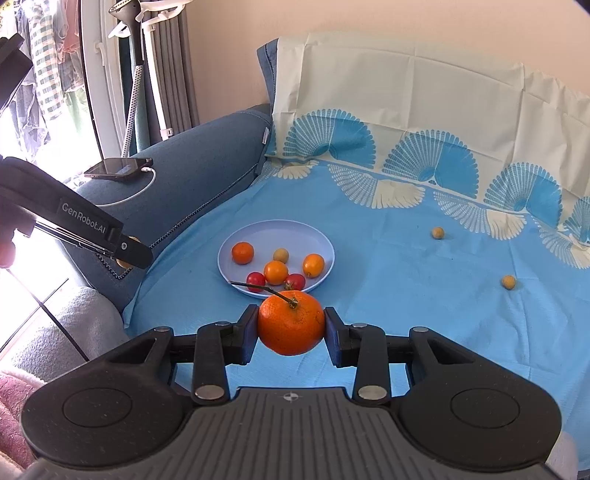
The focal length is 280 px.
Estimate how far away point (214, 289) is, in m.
0.422
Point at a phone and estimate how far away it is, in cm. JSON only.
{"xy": [115, 169], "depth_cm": 41.9}
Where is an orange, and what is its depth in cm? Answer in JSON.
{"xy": [290, 331], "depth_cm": 11.8}
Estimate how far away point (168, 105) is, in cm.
89.6
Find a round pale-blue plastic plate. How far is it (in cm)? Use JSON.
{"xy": [267, 235], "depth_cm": 51.6}
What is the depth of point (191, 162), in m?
0.528
